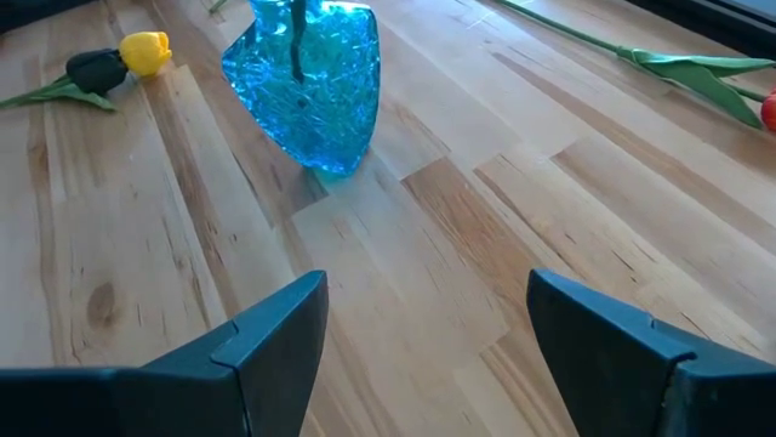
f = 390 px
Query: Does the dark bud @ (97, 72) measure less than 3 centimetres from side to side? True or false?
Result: False
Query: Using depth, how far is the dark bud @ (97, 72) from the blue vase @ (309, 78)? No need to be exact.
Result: 26 centimetres
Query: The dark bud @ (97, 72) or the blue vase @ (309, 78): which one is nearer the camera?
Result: The blue vase
